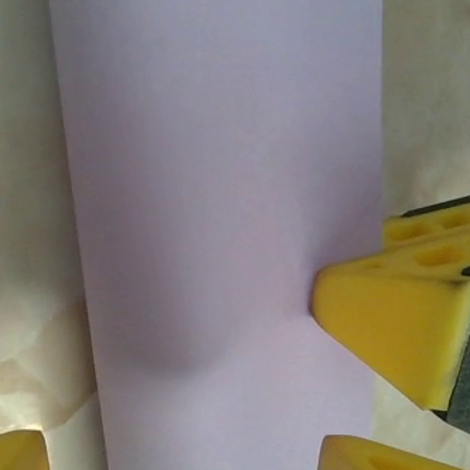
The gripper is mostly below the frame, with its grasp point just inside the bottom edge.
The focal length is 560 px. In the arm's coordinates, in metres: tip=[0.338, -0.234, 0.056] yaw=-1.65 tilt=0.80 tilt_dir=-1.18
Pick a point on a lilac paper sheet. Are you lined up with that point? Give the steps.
Lilac paper sheet: at (218, 61)
Where the gripper would land if lowered straight down: (57, 394)
Offset right in the picture ≈ 0.028 m
Offset up in the picture ≈ 0.072 m
Picture right, in the arm's axes = (cos(yaw), sin(yaw)) = (cos(-1.65), sin(-1.65)) = (-0.079, -0.997)
Picture up, in the arm's axes = (-sin(yaw), cos(yaw)) = (0.997, -0.079)
Move = offset right · picture right + offset up · picture up = 0.028 · (-0.079, -0.997) + 0.072 · (0.997, -0.079) = (0.070, -0.034) m
Goal = tip + move = (0.338, -0.234) + (0.070, -0.034) = (0.408, -0.268) m
Distance to move = √(0.070² + (-0.034)²) = 0.078 m
Lined up (within 0.02 m)? 0.078 ≥ 0.02, so no
